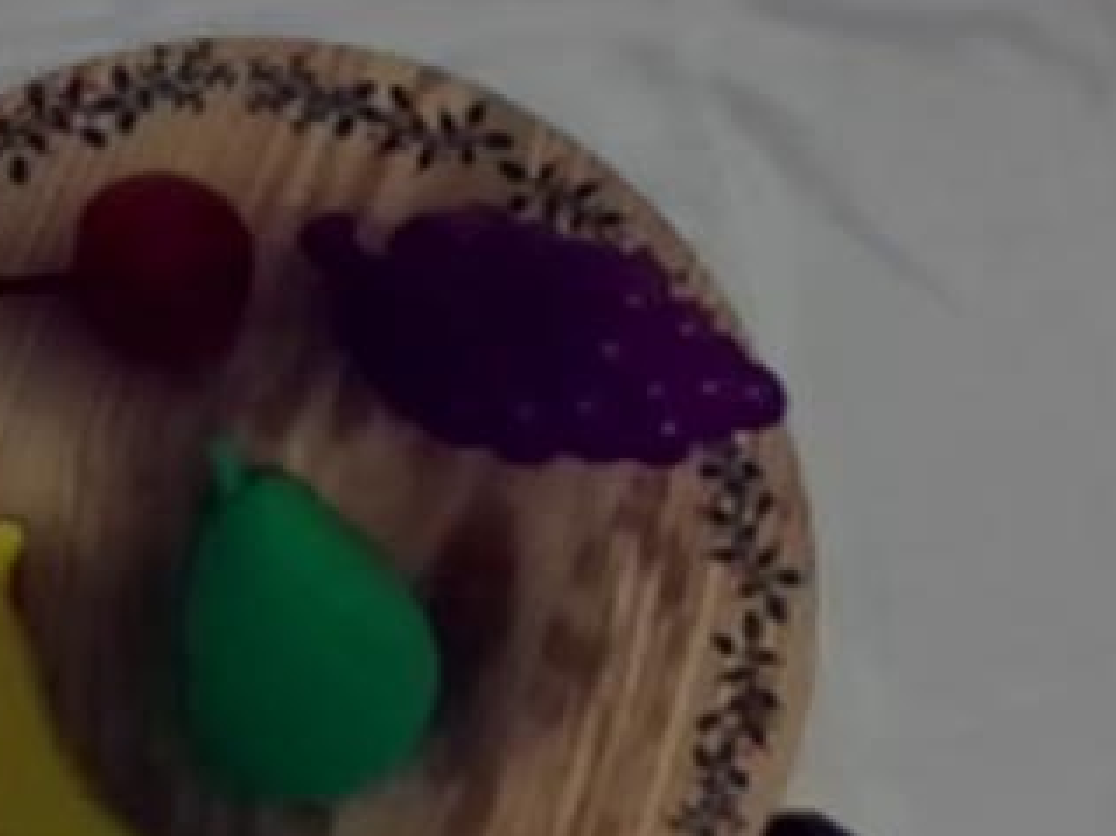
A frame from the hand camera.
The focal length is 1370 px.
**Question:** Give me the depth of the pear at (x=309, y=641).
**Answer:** 30.9 cm

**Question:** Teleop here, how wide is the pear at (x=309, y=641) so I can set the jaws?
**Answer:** 5.7 cm

